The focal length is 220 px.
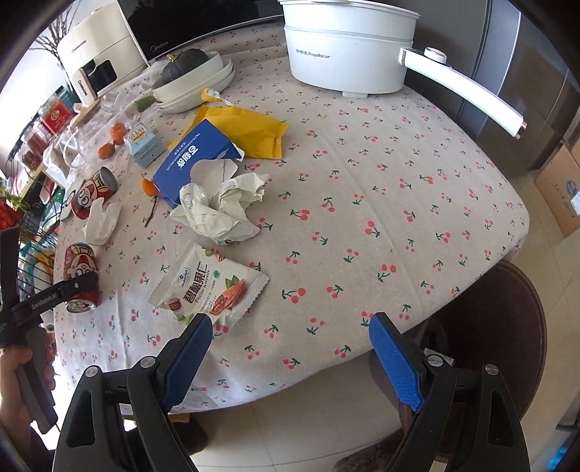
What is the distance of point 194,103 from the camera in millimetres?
308

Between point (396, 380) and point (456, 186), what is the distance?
0.239m

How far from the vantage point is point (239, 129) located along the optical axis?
221 mm

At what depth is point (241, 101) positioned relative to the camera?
1.003 ft

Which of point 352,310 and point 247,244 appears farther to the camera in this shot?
point 247,244

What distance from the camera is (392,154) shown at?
22.7 centimetres

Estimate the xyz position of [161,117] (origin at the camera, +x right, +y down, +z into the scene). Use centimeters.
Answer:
(-26.7, -28.4, 33.5)

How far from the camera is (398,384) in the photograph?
72 millimetres

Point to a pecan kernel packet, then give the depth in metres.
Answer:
(210, 287), 0.193 metres

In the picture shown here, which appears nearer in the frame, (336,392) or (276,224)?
(276,224)

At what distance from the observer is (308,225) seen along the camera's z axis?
0.198 meters

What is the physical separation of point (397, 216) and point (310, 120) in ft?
0.590

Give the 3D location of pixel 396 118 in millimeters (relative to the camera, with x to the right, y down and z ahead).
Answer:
(156, -203, 259)

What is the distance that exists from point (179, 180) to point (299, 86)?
0.915ft

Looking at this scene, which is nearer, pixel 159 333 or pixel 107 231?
pixel 159 333

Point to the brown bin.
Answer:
[518,327]

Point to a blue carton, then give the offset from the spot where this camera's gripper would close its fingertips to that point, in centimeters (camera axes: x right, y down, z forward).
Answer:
(196, 160), offset (-10.1, -13.6, 7.4)

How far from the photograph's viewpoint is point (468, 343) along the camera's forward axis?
316 millimetres

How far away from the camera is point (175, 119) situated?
323mm

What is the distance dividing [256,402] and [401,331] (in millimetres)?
411
